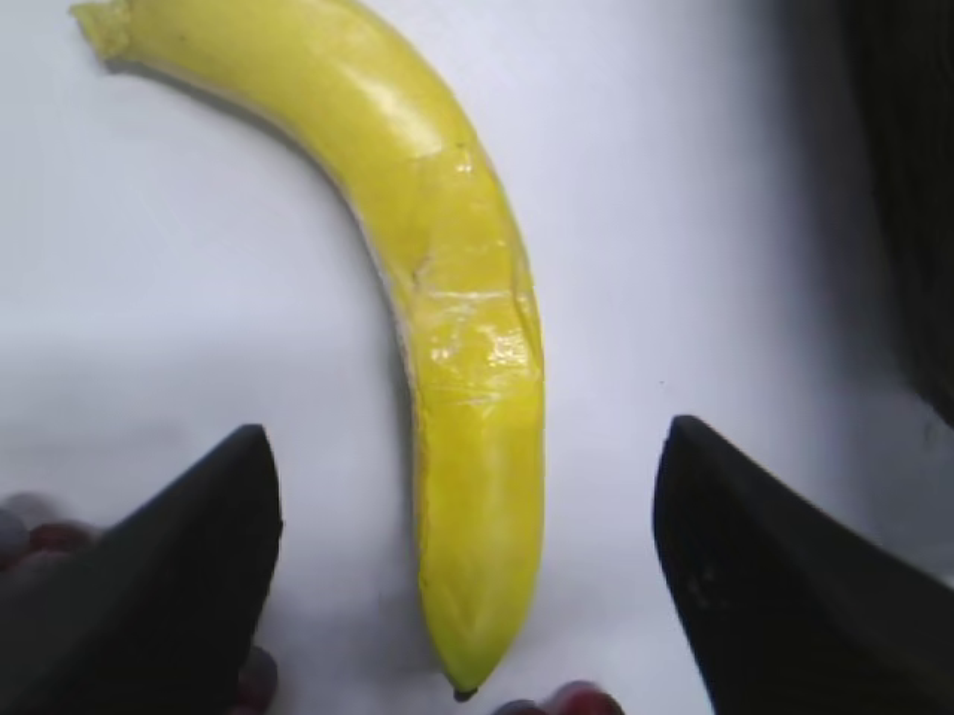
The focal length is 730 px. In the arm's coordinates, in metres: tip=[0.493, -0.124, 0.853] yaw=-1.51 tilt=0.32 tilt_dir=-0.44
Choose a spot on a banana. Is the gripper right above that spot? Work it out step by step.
Banana: pixel (449, 313)
Going straight down, the gripper lands at: (445, 427)
Error right in the image ≈ 0.001 m
Error up in the image ≈ 0.024 m
Image right, in the arm's axes = (cos(yaw), sin(yaw)) = (cos(-1.51), sin(-1.51)) = (0.061, -0.998)
Image up, in the arm's axes = (-sin(yaw), cos(yaw)) = (0.998, 0.061)
Move = error right × image right + error up × image up = 0.001 × (0.061, -0.998) + 0.024 × (0.998, 0.061) = (0.024, 0.000) m
Goal = tip + move = (0.493, -0.124) + (0.024, 0.000) = (0.517, -0.124) m
Distance to move = √(0.024² + 0.000²) = 0.024 m
Lined up (within 0.02 m)? 0.024 ≥ 0.02, so no
